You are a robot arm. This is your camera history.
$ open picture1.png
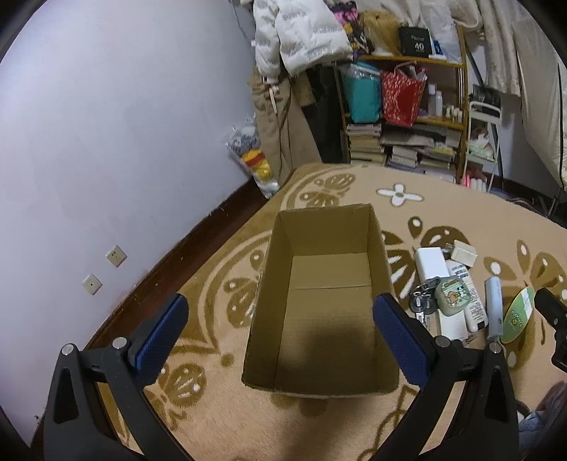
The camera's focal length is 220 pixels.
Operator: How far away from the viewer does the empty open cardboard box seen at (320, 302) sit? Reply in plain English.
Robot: I'd say 32.3 centimeters.
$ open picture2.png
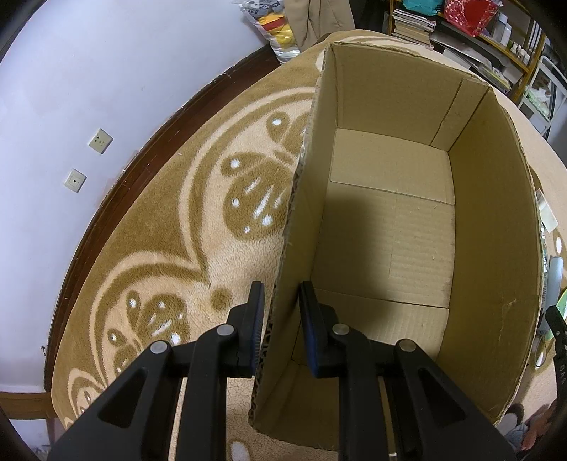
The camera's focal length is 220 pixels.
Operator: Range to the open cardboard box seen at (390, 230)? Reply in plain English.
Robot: 17.8 centimeters, roughly.
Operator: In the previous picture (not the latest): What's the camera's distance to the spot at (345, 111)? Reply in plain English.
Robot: Looks like 101.8 centimeters.
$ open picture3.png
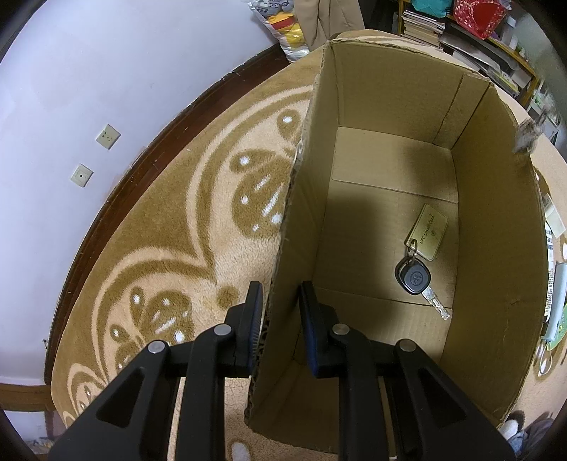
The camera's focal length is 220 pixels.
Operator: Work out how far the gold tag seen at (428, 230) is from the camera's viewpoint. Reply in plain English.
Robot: 16.6 centimeters from the camera.
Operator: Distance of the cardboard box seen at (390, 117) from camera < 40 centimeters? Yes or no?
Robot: Yes
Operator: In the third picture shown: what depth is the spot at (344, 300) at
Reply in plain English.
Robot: Around 16.9 centimeters.
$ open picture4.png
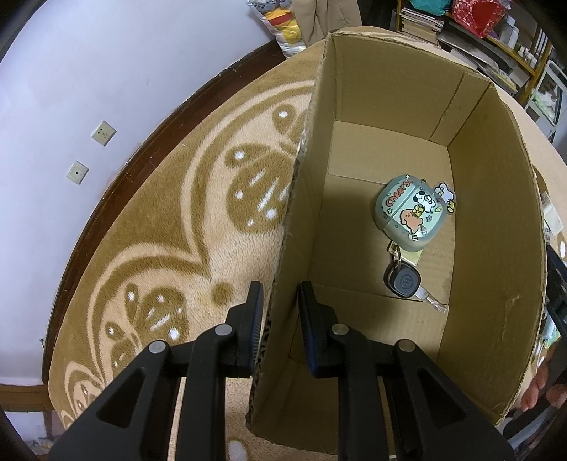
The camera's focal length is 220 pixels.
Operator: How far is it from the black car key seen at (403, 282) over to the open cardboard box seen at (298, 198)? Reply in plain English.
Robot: Around 12.7 centimeters, point to point.
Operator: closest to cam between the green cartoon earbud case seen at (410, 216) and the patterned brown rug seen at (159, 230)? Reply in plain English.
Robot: The green cartoon earbud case is the nearer one.
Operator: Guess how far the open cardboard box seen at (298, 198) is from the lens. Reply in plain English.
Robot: Its depth is about 8.9 centimeters.
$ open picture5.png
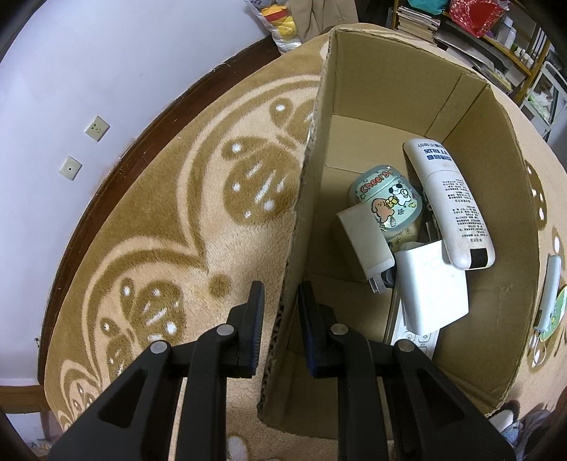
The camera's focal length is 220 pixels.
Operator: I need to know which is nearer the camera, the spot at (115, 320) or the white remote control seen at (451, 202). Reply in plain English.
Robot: The white remote control seen at (451, 202) is the nearer one.
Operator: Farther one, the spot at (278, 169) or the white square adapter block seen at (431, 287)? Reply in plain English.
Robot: The spot at (278, 169) is further.
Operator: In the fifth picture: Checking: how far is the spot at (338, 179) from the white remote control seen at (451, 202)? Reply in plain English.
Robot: Roughly 10.2 centimeters.
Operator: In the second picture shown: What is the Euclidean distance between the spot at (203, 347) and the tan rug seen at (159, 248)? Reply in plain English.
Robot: Best guess: 20.5 centimeters.
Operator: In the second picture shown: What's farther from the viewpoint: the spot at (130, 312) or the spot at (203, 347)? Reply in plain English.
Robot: I think the spot at (130, 312).
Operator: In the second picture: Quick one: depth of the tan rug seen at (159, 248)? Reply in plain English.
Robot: Approximately 23.1 centimeters.
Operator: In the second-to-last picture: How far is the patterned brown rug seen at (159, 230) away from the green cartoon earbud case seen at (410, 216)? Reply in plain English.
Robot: Roughly 25.5 centimeters.
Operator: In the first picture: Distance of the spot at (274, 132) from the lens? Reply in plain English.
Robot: It's roughly 109.8 centimeters from the lens.
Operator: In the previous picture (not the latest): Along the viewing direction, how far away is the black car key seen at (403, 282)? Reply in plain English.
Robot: 15.7 centimeters or so.
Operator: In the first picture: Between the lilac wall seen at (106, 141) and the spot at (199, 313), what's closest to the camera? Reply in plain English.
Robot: The spot at (199, 313).
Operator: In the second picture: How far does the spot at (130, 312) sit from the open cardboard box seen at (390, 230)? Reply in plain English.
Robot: Around 30.6 centimeters, point to point.
